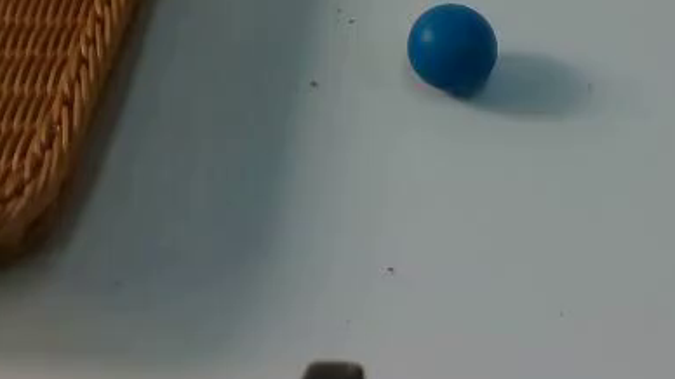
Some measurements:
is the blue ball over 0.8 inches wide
yes

